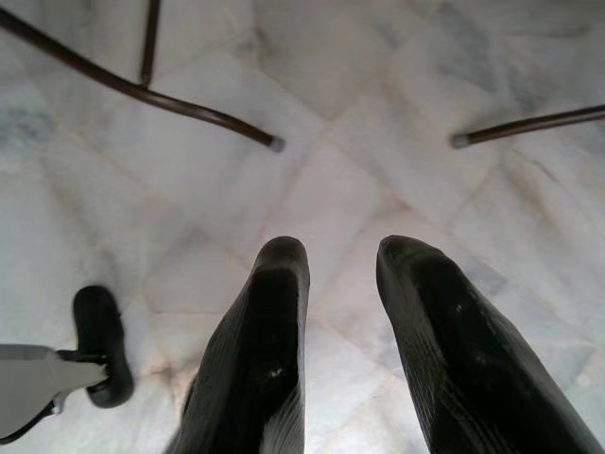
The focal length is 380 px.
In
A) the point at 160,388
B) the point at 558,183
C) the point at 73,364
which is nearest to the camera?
the point at 73,364

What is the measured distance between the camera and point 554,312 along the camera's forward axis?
65.5 centimetres

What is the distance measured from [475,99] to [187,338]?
0.699m

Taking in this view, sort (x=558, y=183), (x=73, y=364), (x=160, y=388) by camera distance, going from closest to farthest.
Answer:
(x=73, y=364)
(x=160, y=388)
(x=558, y=183)

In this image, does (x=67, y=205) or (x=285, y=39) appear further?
(x=285, y=39)

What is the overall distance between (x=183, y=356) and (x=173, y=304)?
3.39 inches

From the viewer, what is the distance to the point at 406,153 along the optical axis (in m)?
0.688

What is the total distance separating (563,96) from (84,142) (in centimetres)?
95.2

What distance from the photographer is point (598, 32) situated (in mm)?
857

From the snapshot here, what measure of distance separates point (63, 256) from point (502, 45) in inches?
38.38

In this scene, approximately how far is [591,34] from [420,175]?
58.6 centimetres

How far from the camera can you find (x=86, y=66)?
485mm

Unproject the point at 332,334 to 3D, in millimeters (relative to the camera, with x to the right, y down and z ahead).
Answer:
(51, 179, 638)

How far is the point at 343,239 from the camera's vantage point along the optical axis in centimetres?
65.8

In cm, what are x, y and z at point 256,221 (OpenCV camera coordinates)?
(-7.8, -0.9, 65.9)

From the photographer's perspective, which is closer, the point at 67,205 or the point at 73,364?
the point at 73,364

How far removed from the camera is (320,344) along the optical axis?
0.635m

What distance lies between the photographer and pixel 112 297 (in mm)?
636

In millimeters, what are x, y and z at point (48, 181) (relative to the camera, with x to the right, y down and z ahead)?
(-442, -81, 663)

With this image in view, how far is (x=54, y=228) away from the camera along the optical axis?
65.2cm

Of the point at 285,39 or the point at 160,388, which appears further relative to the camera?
the point at 285,39

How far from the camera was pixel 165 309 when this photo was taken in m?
0.636

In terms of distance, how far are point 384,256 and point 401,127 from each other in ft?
2.154
